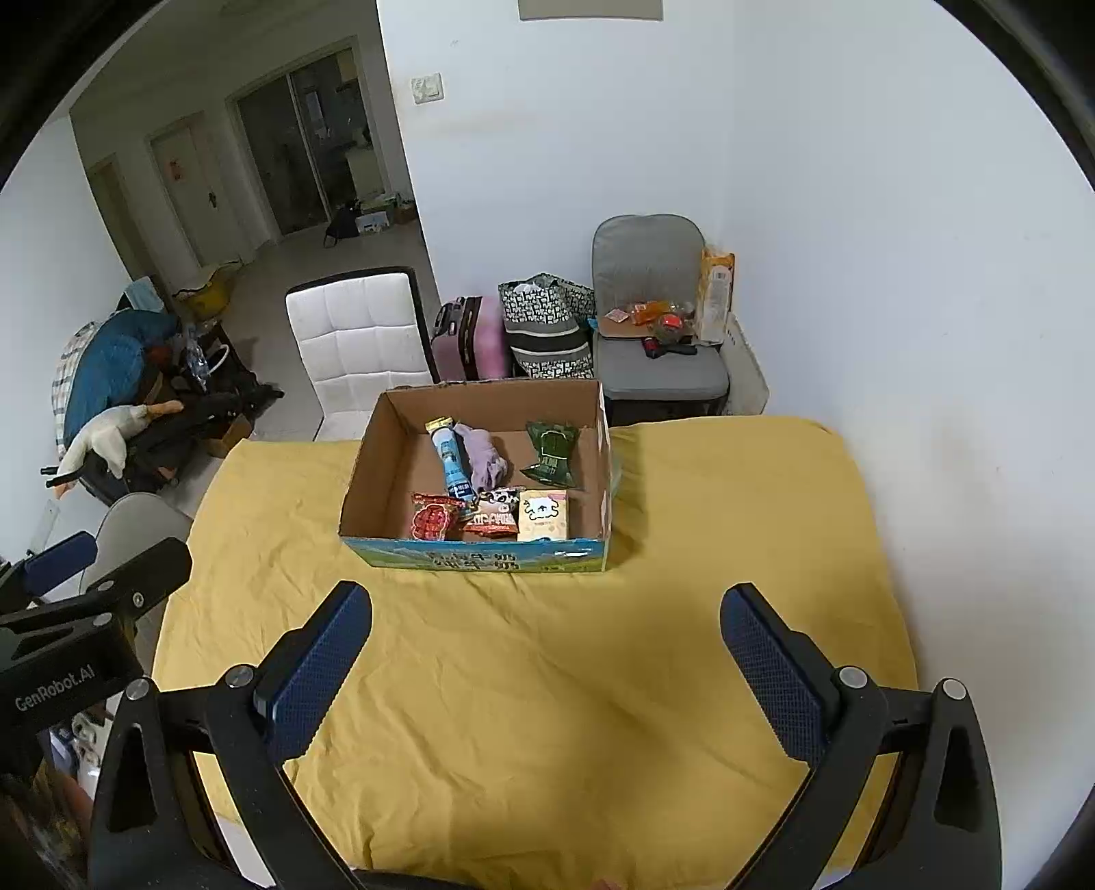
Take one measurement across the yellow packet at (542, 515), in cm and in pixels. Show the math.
Real span ≈ 6.2 cm
Opposite edges: (518, 515), (568, 515)
Span in the image = 568 − 518 = 50 px
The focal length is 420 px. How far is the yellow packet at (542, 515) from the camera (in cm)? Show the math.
Distance = focal length × real span / span in the image = 420 × 6.2 / 50 = 52.1 cm
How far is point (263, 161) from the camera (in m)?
2.85
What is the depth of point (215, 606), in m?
0.50
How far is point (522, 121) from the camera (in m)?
0.91
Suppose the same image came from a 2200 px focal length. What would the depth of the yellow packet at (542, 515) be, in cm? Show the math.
Distance = focal length × real span / span in the image = 2200 × 6.2 / 50 = 272.8 cm
